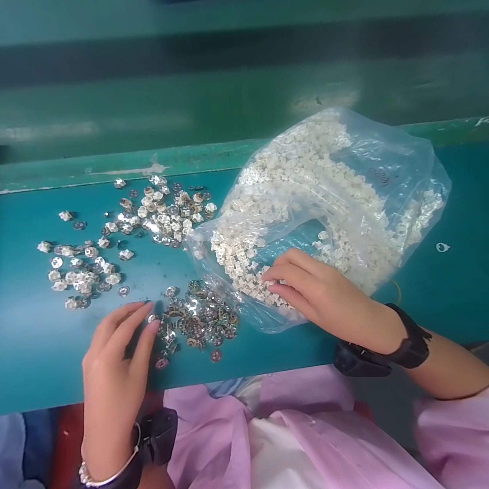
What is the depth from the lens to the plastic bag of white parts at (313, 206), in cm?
29.1
